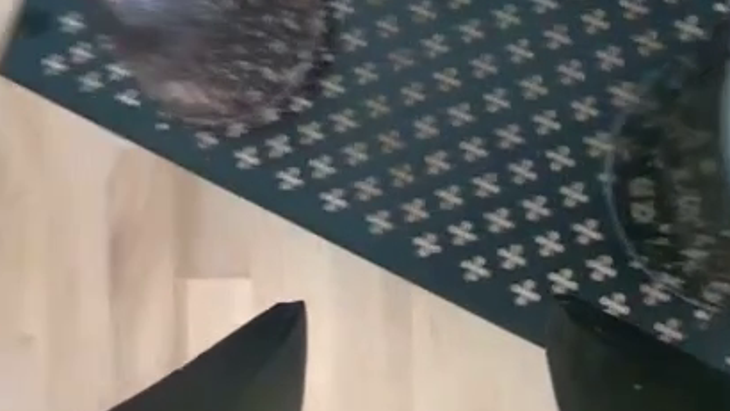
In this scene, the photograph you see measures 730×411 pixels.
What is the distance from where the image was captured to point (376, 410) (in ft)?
1.037

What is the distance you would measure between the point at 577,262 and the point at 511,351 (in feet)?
0.488

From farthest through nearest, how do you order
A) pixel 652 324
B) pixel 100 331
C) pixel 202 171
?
pixel 100 331, pixel 202 171, pixel 652 324

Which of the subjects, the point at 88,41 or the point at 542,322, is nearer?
the point at 542,322

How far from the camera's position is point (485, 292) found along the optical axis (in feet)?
0.561

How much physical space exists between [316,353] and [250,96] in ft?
0.620

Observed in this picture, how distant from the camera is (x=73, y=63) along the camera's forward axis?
0.671 feet

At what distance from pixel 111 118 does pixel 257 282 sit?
154 mm

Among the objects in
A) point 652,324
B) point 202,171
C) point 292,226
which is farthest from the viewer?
point 292,226

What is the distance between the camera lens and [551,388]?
0.970ft

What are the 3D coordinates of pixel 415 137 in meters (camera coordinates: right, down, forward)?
(0.016, -0.021, 0.177)

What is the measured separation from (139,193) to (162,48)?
217 mm

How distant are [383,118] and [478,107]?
1.14 inches

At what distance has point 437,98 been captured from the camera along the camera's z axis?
17.6 centimetres

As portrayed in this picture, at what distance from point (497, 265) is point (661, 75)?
71mm

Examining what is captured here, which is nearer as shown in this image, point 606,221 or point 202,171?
point 606,221

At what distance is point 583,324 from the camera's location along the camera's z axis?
0.296 feet

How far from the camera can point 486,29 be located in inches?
6.84

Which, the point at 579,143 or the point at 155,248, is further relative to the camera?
the point at 155,248

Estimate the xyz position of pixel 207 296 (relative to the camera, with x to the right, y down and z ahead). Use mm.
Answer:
(-92, 53, 340)

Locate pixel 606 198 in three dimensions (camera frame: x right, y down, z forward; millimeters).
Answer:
(70, -2, 165)

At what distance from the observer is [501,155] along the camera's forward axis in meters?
0.171

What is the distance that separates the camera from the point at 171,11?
0.482 ft
